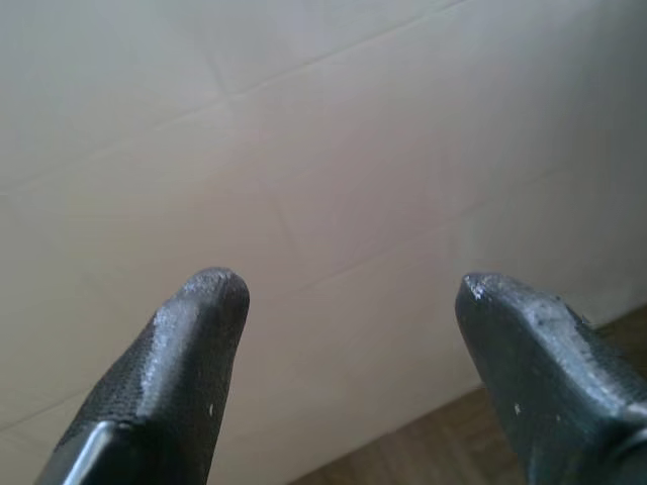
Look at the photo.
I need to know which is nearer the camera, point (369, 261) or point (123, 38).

Point (123, 38)

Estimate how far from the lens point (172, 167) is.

Approximately 0.376 metres

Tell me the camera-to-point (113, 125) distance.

Approximately 0.339 metres

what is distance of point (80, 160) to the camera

Approximately 0.345 metres

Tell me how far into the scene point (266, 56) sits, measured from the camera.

Approximately 0.353 metres

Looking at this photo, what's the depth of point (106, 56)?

Approximately 0.311 metres

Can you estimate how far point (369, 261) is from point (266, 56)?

Approximately 0.278 metres

